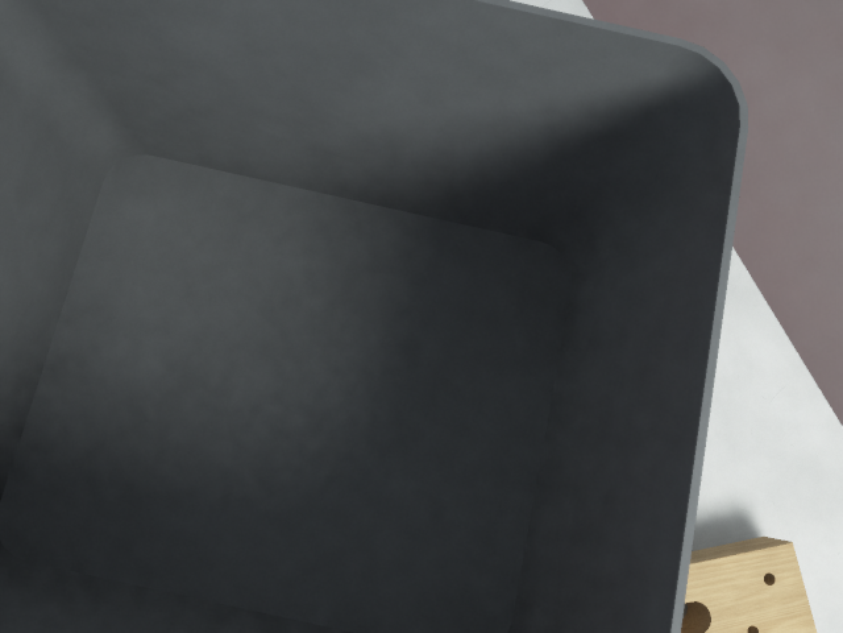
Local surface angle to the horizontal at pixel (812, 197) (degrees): 90°
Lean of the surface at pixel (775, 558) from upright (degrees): 90°
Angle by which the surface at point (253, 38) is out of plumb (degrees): 0°
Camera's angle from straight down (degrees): 11°
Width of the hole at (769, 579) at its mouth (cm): 0.7 cm
